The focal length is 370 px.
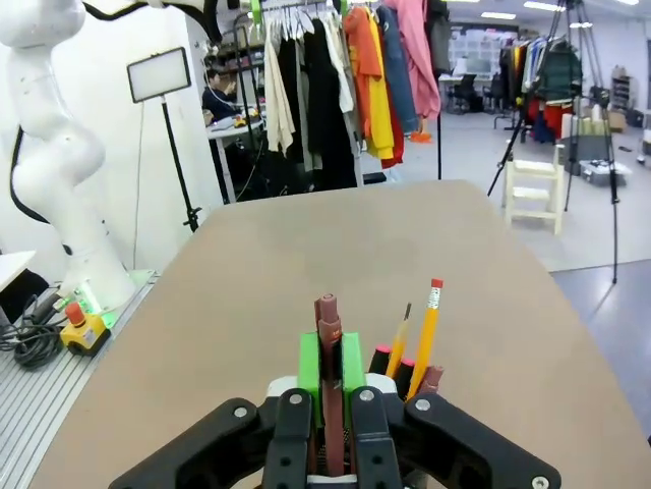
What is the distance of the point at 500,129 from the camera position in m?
5.066

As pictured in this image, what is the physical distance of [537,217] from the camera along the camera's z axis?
231.8cm

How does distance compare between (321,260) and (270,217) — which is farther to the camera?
(270,217)

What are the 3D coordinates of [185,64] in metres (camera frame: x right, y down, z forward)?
(-0.395, -0.532, 0.895)

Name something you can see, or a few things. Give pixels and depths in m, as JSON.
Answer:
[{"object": "pencil", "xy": [427, 326], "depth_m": 0.208}, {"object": "clothes rack", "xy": [346, 83], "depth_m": 1.606}]

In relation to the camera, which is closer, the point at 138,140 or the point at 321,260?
the point at 321,260

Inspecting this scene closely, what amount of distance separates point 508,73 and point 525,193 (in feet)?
9.697

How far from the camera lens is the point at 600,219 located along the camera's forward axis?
7.892ft

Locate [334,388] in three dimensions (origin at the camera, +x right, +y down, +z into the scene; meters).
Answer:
(0.003, 0.052, 0.136)

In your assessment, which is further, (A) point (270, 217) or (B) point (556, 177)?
(B) point (556, 177)

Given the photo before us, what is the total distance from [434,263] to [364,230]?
15.7 centimetres

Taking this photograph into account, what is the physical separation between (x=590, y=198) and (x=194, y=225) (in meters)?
3.312

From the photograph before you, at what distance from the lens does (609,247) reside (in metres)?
2.063

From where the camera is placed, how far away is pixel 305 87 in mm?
1658

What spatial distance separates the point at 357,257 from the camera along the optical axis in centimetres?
55.4

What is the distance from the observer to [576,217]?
2.484 m

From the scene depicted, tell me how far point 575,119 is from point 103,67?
11.830ft

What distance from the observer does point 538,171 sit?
2232mm
